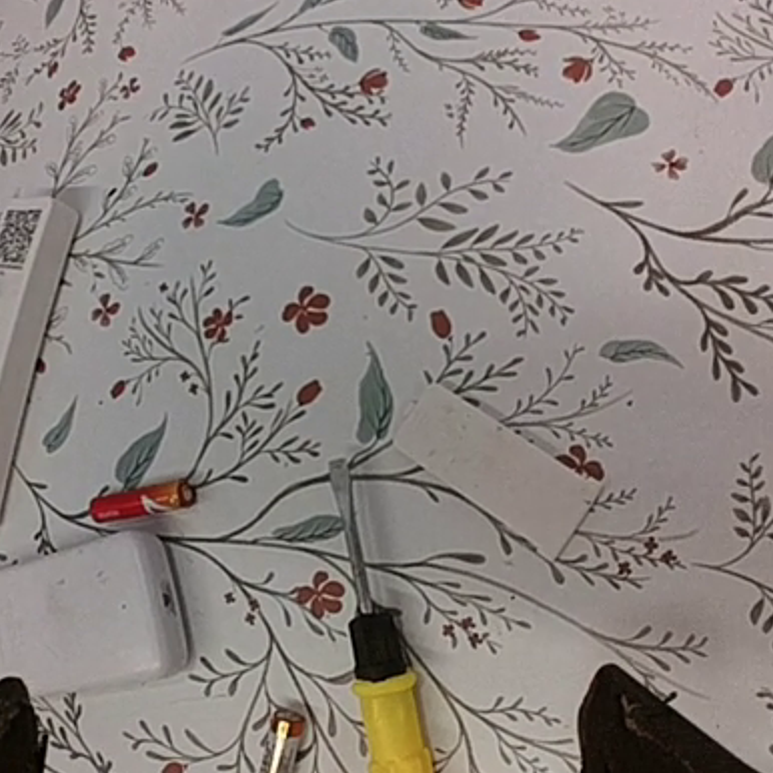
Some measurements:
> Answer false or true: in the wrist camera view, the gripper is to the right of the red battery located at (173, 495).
true
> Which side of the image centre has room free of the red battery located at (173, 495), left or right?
right
